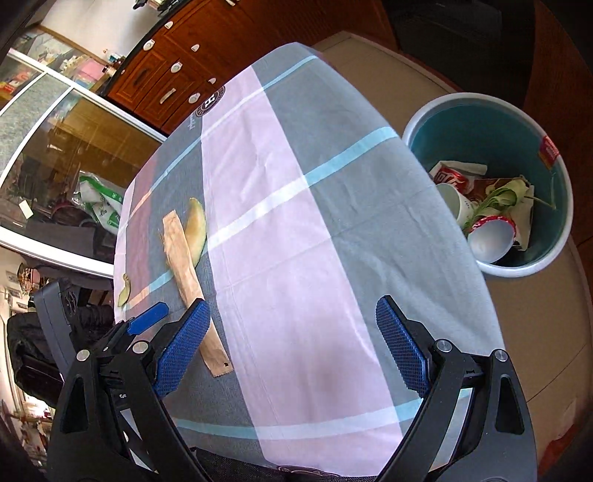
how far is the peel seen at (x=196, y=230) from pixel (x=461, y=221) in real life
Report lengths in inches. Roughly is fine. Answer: 13 in
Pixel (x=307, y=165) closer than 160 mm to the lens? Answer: No
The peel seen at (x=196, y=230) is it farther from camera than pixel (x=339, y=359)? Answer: Yes
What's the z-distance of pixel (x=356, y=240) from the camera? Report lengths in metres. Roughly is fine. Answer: 0.17 m
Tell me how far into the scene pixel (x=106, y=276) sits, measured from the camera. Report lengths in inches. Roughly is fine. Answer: 22 in
